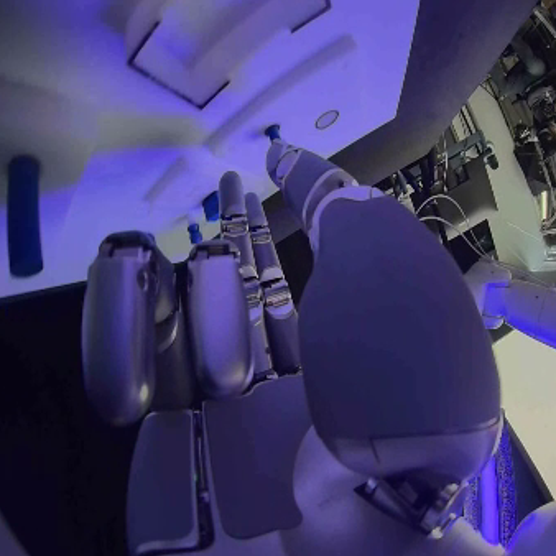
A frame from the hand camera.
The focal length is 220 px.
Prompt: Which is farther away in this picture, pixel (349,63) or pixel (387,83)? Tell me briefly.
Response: I'd go with pixel (387,83).

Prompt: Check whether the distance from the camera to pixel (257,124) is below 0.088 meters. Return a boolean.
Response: False

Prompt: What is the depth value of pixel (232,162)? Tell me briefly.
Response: Estimated at 0.167 meters.

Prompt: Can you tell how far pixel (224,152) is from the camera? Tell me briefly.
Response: About 0.150 meters from the camera.

